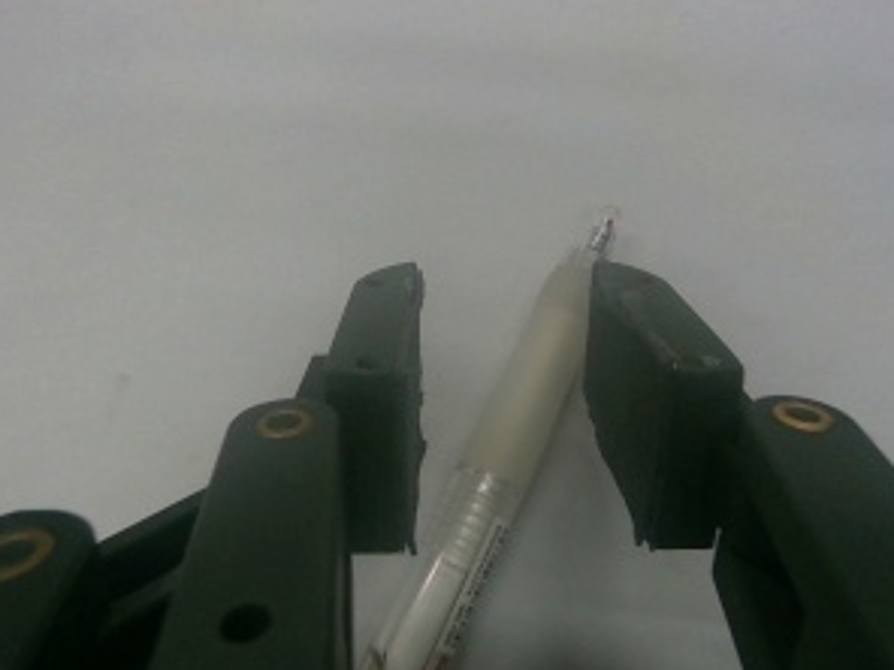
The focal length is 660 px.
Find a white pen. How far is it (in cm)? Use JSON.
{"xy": [418, 644], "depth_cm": 10.3}
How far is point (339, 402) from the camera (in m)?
0.074
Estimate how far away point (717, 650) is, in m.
0.104
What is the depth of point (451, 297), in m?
0.125
